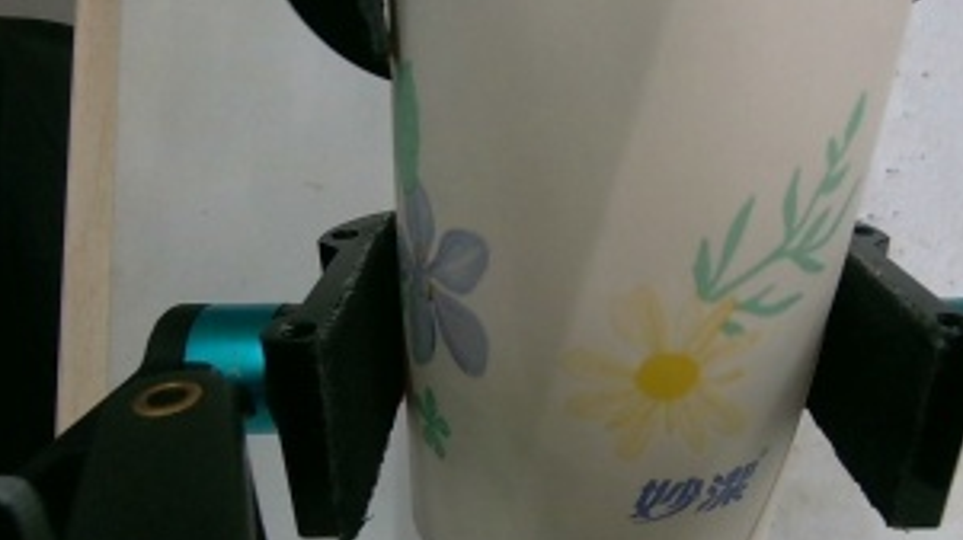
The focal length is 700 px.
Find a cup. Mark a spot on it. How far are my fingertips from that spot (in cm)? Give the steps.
Where the fingertips would meet: at (594, 340), depth: about 11.2 cm
Cup: at (647, 59), depth: about 5.3 cm
Forward = object depth - fingertip depth = 5.3 - 11.2 = -5.9 cm
Right of the fingertips: about -0.1 cm
Down from the fingertips: about -2.5 cm
Straight-line distance = sqrt(forward^2 + right^2 + down^2) = sqrt((-5.9)^2 + (-0.1)^2 + (-2.5)^2) = 6.4 cm
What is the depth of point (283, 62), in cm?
17.4
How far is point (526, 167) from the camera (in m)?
0.058
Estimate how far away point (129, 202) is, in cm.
15.8
